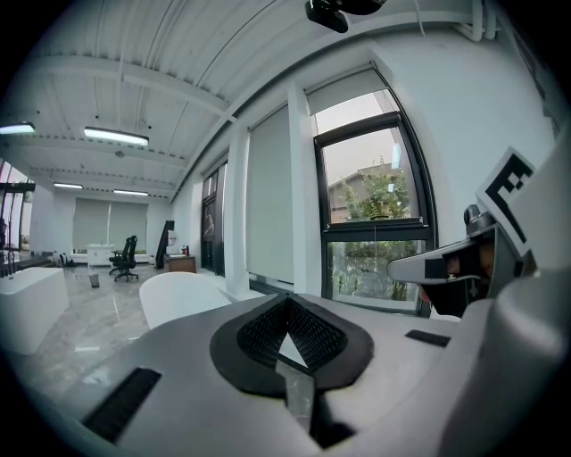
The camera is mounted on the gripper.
Input: What distance separates the surface at (402, 233) from the surface at (192, 201) in m? Just the number.
Output: 3.45
Input: Need depth of the surface at (281, 290) from the camera. Report lengths in m. Just the number.
Output: 1.39
Input: Guess how far the surface at (192, 201) is from the lens. Report lengths in m. Just the number.
Output: 2.58
Input: Is the surface at (237, 116) more remote from the camera than the surface at (169, 242)?
Output: no
